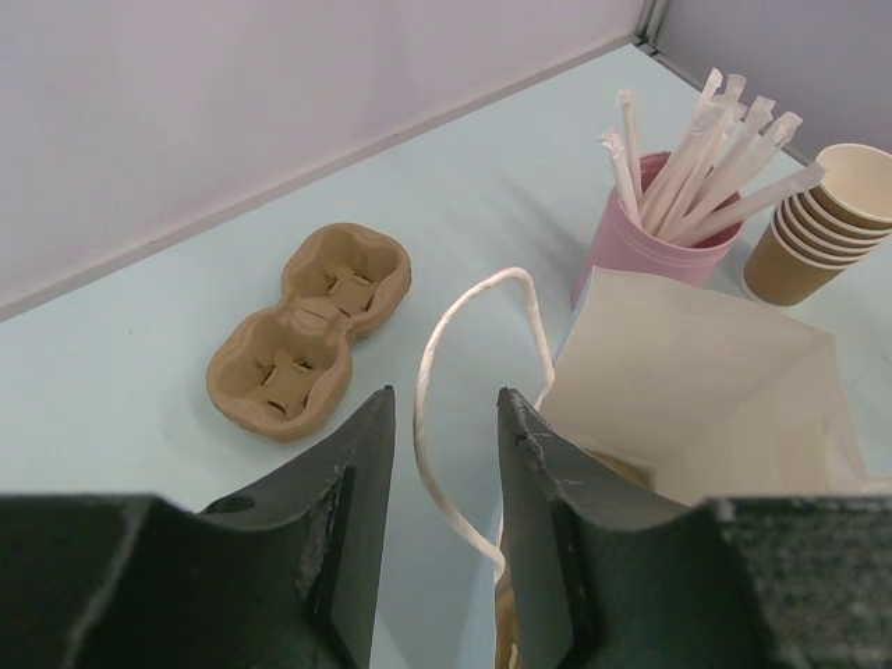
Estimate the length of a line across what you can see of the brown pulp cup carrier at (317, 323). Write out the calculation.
Physical size ≈ 21.3 cm
Endpoints: (241, 426), (383, 236)
Size in the image = √((383 − 241)² + (426 − 236)²) = 237 px
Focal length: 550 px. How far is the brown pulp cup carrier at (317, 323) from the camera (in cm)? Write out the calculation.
Depth = focal length × physical size / size in the image = 550 × 21.3 / 237 = 49.4 cm
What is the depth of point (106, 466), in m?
0.460
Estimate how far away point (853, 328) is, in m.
0.557
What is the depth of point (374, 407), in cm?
12.7
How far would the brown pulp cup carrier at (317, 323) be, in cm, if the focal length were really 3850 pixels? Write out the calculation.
Depth = focal length × physical size / size in the image = 3850 × 21.3 / 237 = 346.0 cm
